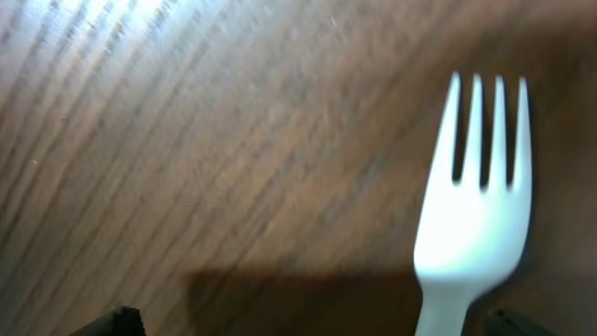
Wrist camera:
> Can you see whether pixel (x=549, y=24) or pixel (x=277, y=294) is farther from the camera? Reply in plain English.
Of pixel (x=549, y=24) and pixel (x=277, y=294), the one farther from the camera is pixel (x=277, y=294).
> how about pixel (x=435, y=261), is it farther than 0.05 m from the camera
Answer yes or no.
Yes.
> Estimate the distance from the camera to pixel (x=468, y=210). Roughly is fine. Reply in plain English.
Pixel (x=468, y=210) has a depth from the camera of 0.10 m.
> distance from camera to pixel (x=574, y=105)? Roughly is fine. Reply in plain English.
The estimated depth of pixel (x=574, y=105) from the camera is 0.10 m.
> Pixel (x=178, y=211) — depth? Roughly is fine. Reply in plain English.
Along the camera's viewing axis, pixel (x=178, y=211) is 0.11 m out.
> How far does the camera sit from pixel (x=147, y=148)? Roughly is fine. Reply in plain English.
Pixel (x=147, y=148) appears at a camera distance of 0.10 m.
> How far would I have to move to get from pixel (x=435, y=261) to pixel (x=178, y=211) in a straight line? Roughly is fine. Reply in plain English.
Pixel (x=435, y=261) and pixel (x=178, y=211) are 0.07 m apart.
> Can you estimate how far pixel (x=147, y=148) is from pixel (x=468, y=210)? Roughly is fine. Reply in plain English.
The distance separating pixel (x=468, y=210) and pixel (x=147, y=148) is roughly 0.08 m.
